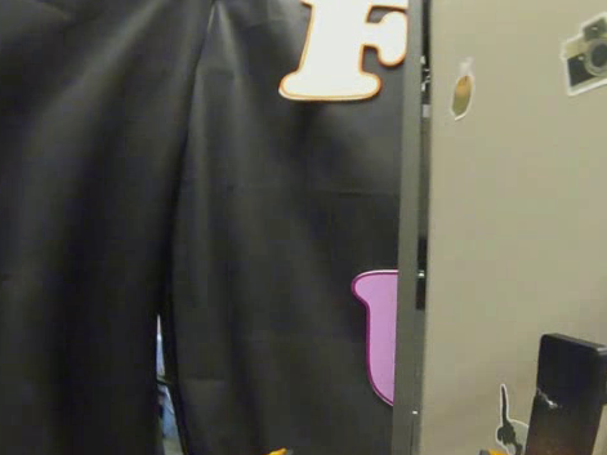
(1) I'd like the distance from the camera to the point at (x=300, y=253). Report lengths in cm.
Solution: 68.6
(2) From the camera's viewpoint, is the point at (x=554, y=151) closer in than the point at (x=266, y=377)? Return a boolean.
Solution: true
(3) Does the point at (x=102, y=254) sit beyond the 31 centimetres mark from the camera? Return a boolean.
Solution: true
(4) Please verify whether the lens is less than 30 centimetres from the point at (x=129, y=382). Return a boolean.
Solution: false
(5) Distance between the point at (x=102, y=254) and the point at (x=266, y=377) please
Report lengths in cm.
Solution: 36.5
